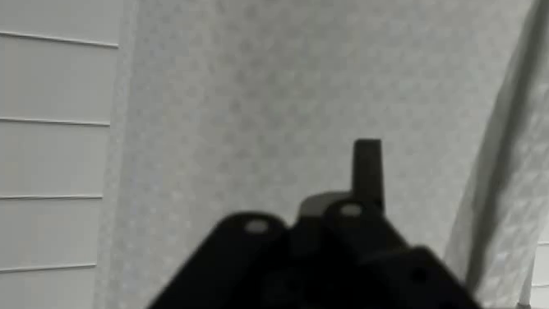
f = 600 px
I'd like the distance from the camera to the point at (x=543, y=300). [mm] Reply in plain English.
Measured from the camera, the point at (x=543, y=300) is 866 mm away.
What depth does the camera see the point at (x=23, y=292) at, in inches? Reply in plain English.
The depth of the point at (x=23, y=292) is 24.0 in.
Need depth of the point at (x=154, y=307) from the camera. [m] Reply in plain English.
Relative to the camera, the point at (x=154, y=307) sits at a depth of 0.101 m.
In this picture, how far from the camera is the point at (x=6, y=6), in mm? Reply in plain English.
From the viewpoint of this photo, the point at (x=6, y=6) is 497 mm away.
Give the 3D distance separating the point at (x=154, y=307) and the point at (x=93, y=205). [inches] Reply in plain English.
The segment joining the point at (x=154, y=307) and the point at (x=93, y=205) has a length of 20.3 in.
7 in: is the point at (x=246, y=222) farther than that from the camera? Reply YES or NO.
NO
